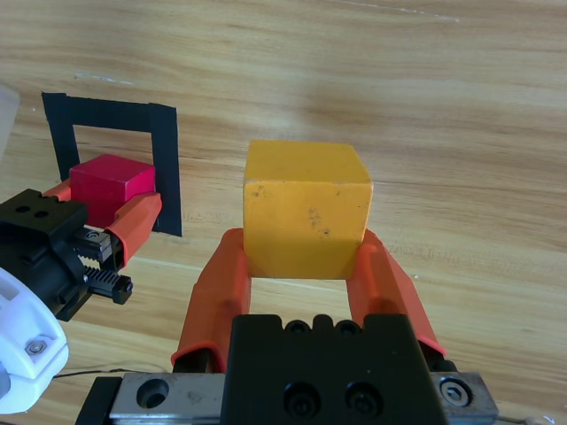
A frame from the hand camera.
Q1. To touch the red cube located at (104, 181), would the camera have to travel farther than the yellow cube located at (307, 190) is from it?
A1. yes

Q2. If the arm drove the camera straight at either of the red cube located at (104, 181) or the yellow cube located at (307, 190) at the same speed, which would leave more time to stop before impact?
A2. the red cube

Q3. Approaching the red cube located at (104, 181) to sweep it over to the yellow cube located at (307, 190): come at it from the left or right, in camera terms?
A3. left

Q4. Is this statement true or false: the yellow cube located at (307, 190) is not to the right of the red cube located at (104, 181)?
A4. false

